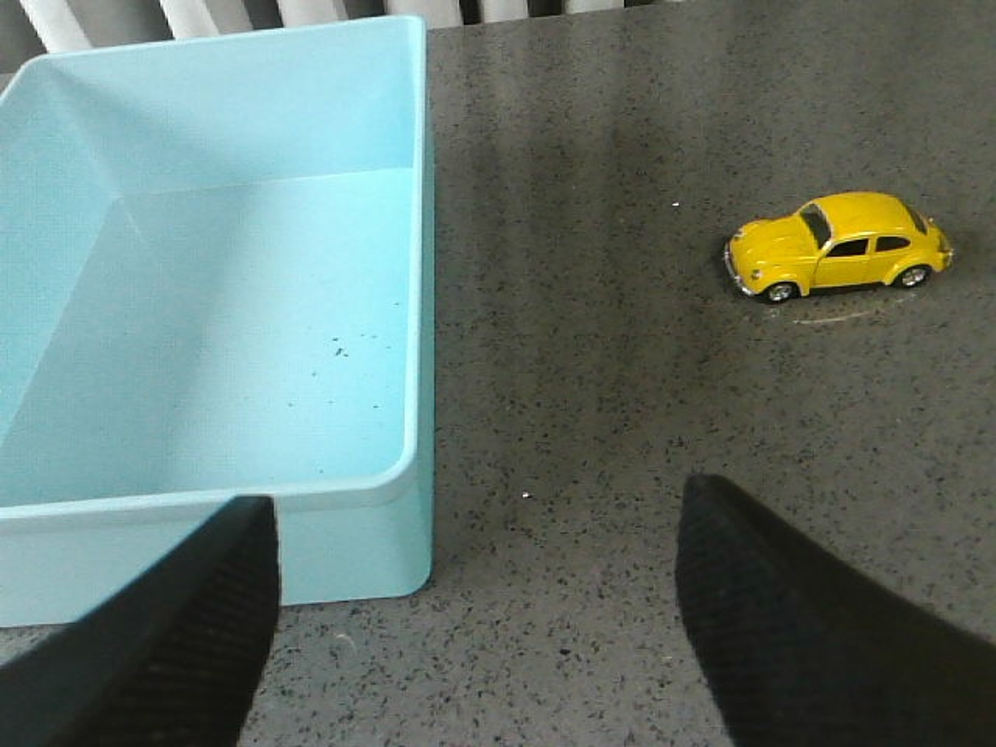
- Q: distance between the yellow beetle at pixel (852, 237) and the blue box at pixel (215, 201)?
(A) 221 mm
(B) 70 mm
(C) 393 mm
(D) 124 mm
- C
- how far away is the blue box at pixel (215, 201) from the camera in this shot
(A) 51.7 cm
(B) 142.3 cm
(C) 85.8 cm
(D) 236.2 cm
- A
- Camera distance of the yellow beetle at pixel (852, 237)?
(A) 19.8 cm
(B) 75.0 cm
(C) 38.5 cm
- C
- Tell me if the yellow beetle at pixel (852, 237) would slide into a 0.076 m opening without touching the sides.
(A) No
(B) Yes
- B
